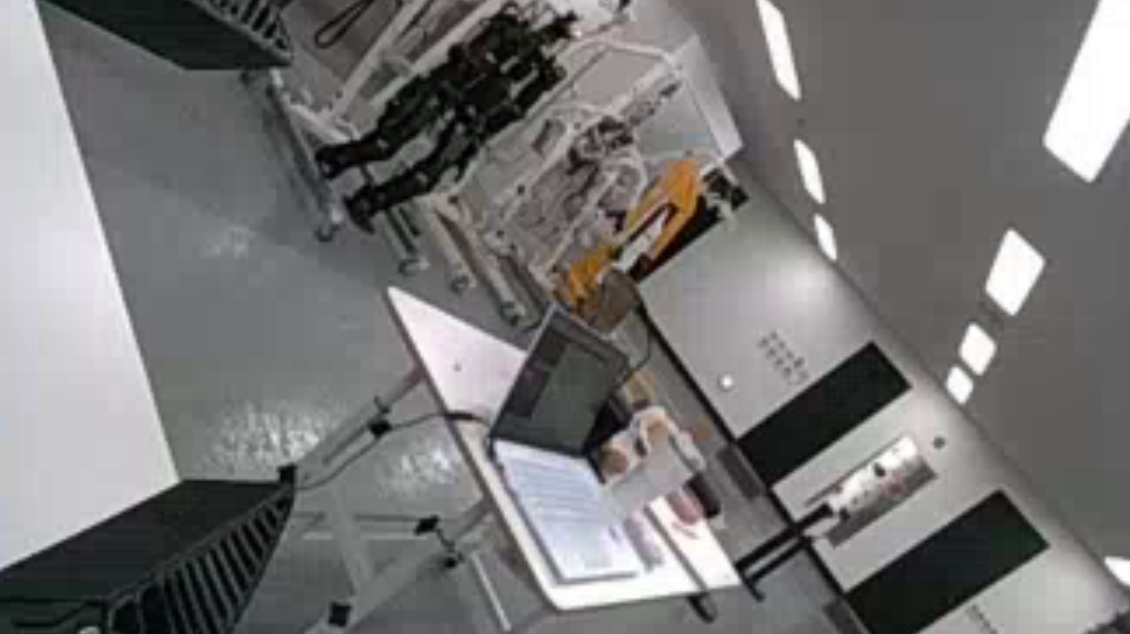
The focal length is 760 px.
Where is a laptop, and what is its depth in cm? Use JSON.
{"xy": [575, 369], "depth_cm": 133.3}
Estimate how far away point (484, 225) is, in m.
5.365
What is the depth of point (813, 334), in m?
7.599
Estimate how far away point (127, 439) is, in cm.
49.9
